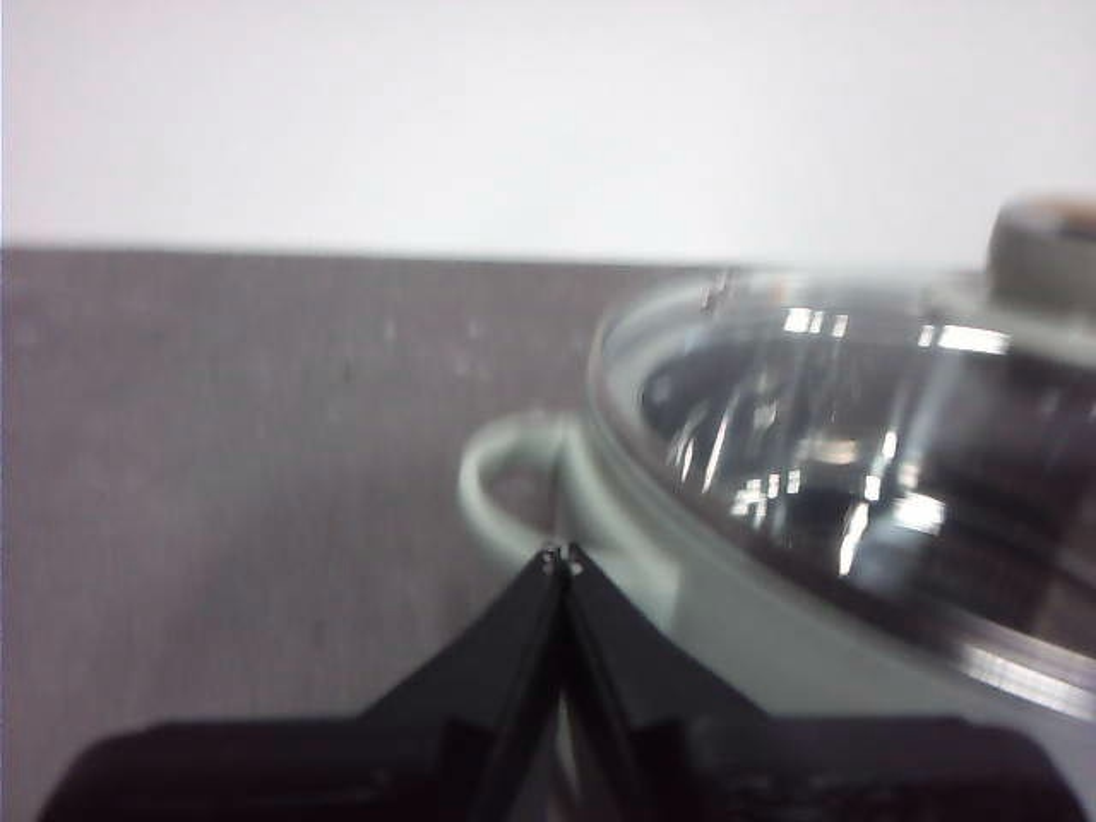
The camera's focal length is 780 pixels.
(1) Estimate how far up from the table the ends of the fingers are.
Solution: 14.9 cm
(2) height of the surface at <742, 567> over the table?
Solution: 13.2 cm
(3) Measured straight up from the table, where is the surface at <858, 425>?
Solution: 8.1 cm
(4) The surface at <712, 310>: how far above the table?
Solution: 13.4 cm
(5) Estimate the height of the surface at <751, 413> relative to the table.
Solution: 9.1 cm
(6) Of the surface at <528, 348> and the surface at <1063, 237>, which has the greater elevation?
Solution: the surface at <1063, 237>
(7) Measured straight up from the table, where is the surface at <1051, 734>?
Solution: 13.1 cm
